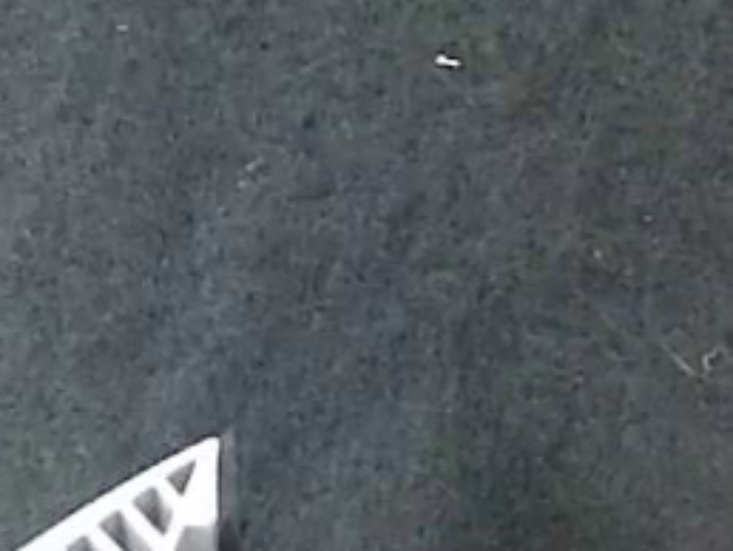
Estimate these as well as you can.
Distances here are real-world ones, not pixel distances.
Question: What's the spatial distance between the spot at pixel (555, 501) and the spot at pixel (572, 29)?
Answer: 6.0 centimeters.

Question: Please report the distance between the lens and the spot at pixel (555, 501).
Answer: 15.1 centimeters.

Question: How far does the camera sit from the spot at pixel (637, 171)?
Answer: 16.2 centimeters.

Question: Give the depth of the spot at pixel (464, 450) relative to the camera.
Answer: 15.4 centimeters.

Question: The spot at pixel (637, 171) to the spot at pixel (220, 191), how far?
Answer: 5.2 centimeters.

